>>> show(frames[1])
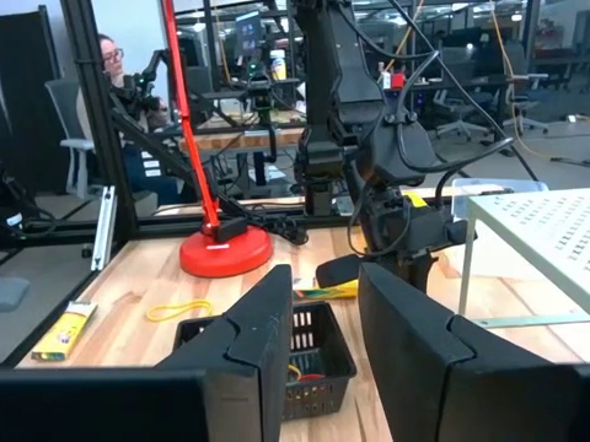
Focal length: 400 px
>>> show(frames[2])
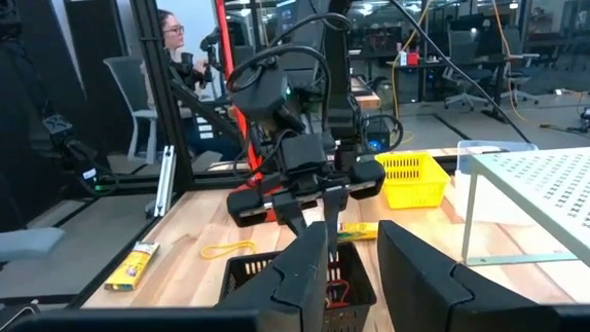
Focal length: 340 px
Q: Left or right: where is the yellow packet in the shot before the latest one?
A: left
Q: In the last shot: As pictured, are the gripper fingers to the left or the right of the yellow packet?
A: right
